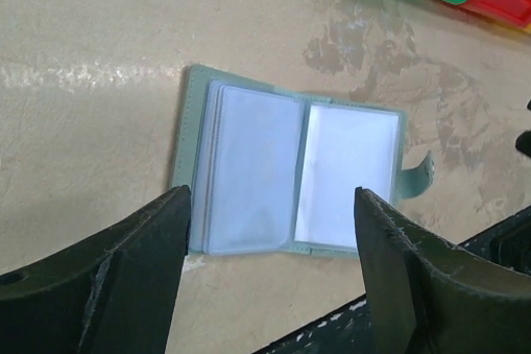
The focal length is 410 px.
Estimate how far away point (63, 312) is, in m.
0.064
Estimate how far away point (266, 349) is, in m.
0.258
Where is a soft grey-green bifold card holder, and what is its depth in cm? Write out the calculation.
Location: (273, 160)
Edge pixels: (288, 250), (315, 96)
Size in the image = √((315 - 288)² + (250 - 96)²) = 156 px
Actual size ≈ 10.0 cm
Depth = focal length × actual size / size in the image = 410 × 10.0 / 156 = 26.3 cm
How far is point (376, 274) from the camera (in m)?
0.112
